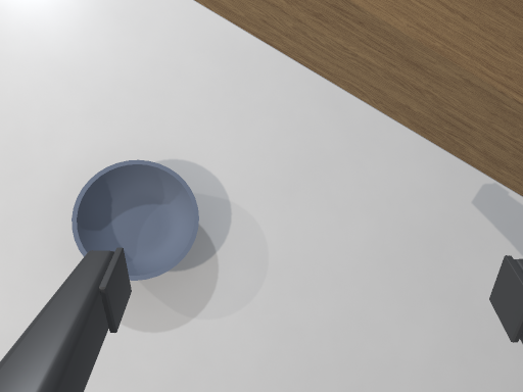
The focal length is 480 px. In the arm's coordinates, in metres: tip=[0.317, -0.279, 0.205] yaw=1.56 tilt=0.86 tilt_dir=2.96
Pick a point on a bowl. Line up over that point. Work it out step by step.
Bowl: pixel (137, 216)
Spot straight below the gripper: (225, 308)
Offset right in the picture ≈ -0.062 m
Offset up in the picture ≈ 0.058 m
Picture right, in the arm's axes = (cos(yaw), sin(yaw)) = (cos(1.56), sin(1.56)) = (0.011, 1.000)
Picture up, in the arm's axes = (-sin(yaw), cos(yaw)) = (-1.000, 0.011)
Move = offset right · picture right + offset up · picture up = -0.062 · (0.011, 1.000) + 0.058 · (-1.000, 0.011) = (-0.059, -0.061) m
New position = tip + move = (0.317, -0.279) + (-0.059, -0.061) = (0.258, -0.340) m
Length of the move = √((-0.059)² + (-0.061)²) = 0.085 m
Lined up to begin with (within 0.02 m)? 0.085 ≥ 0.02, so no
